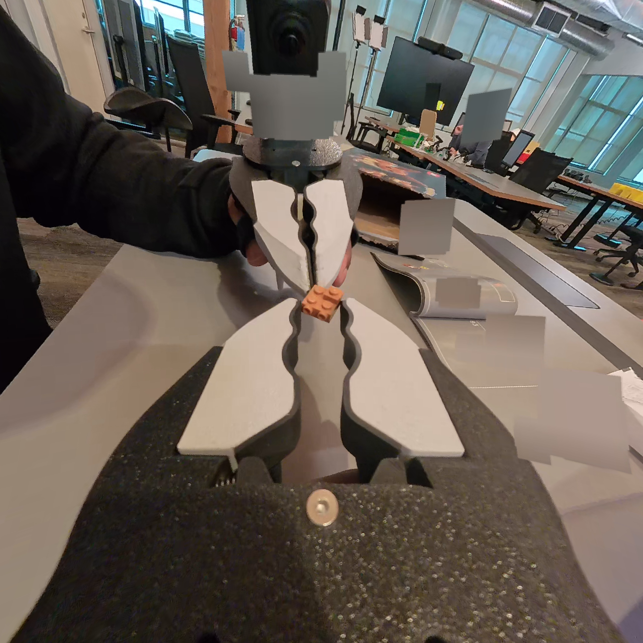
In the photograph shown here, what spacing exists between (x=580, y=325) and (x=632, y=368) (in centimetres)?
7.6

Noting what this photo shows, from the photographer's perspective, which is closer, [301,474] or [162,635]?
[162,635]

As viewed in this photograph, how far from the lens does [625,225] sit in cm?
359.1

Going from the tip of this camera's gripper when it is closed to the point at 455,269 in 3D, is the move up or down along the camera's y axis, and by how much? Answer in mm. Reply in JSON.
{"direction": "up", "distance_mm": 72}

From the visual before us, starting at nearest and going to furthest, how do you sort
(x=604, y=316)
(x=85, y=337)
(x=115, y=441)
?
(x=115, y=441)
(x=85, y=337)
(x=604, y=316)

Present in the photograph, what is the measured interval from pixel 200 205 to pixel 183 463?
0.279 metres

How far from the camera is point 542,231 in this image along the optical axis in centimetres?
438.2

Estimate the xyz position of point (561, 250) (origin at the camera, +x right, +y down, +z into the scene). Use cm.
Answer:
(339.2, -100.5, 380.8)

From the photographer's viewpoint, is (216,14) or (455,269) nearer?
(455,269)

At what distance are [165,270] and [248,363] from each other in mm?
244

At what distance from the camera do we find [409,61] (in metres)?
4.349

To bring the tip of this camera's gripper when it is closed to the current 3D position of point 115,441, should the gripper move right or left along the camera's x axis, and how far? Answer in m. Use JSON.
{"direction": "left", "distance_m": 0.118}

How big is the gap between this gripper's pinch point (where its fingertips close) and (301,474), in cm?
10.4

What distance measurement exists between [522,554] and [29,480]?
0.665 ft

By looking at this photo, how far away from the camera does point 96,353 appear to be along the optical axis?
0.632 ft

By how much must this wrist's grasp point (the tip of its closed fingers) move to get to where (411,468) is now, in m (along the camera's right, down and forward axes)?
(0.021, 0.044, -0.081)

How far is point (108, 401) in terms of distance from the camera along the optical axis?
0.557ft

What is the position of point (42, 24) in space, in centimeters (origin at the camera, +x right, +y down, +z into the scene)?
(-210.7, -224.3, 203.9)

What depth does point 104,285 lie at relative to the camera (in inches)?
9.61

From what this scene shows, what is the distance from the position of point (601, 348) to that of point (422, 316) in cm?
25.9

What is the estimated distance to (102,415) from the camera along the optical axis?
16.3 cm

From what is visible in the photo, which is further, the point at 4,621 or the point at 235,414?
the point at 4,621

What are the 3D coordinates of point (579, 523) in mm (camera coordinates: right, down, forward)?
(168, 131, 175)

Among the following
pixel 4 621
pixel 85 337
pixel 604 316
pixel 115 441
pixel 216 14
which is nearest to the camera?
pixel 4 621

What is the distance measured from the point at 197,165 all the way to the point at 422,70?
5.991 m

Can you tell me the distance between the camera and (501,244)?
0.588 m

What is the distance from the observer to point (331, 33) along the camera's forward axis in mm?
4545
